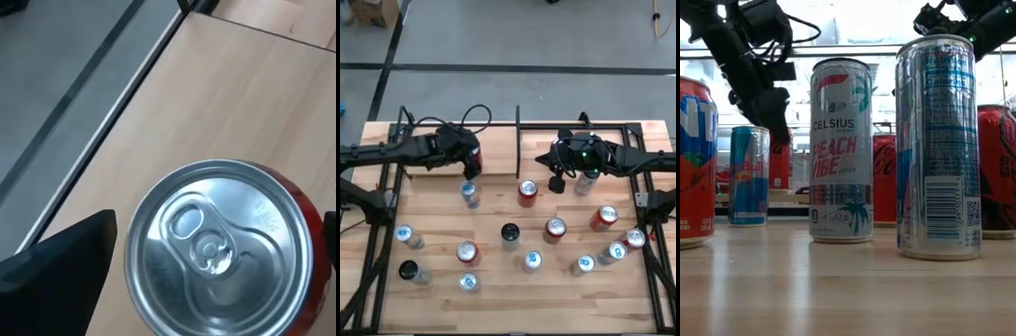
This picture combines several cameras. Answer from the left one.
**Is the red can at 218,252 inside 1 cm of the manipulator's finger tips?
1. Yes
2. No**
2.

